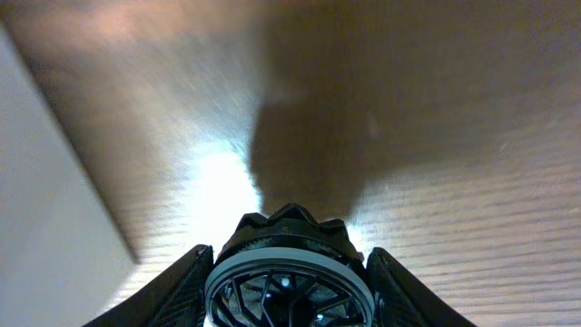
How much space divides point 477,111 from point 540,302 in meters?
0.097

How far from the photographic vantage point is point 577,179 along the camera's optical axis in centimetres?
10.7

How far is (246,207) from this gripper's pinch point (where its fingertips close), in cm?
4.1

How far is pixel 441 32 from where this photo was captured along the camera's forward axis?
0.306 ft

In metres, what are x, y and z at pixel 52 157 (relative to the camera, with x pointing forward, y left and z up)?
(0.117, 0.094, 0.002)

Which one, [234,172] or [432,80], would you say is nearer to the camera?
[432,80]

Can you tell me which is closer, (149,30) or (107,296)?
(149,30)

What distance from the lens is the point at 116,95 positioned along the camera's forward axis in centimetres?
11.5

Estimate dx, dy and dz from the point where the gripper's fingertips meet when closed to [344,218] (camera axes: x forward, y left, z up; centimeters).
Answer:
(3.0, -2.4, 1.1)

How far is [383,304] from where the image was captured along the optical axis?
6.5 centimetres

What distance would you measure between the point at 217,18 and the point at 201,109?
33mm

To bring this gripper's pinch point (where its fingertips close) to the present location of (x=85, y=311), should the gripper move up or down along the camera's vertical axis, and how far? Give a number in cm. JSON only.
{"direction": "down", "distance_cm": 2.5}

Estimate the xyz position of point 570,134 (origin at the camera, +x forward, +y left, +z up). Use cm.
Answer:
(10.1, -9.8, 0.9)

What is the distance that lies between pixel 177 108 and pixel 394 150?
84 millimetres

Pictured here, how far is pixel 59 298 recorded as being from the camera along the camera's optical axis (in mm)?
107

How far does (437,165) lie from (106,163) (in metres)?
0.136

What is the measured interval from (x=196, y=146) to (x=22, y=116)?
6.4 centimetres

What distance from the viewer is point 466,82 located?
0.323 feet

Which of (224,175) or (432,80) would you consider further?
(224,175)

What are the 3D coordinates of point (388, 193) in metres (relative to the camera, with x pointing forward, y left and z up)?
(0.118, -0.040, -0.013)

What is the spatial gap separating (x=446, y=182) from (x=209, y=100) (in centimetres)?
9.6

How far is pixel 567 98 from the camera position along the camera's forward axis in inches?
3.81

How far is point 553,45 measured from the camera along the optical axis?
3.60 inches

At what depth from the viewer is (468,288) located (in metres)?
0.131

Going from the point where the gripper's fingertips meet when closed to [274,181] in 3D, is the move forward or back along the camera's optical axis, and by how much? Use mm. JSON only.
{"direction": "forward", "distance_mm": 27}
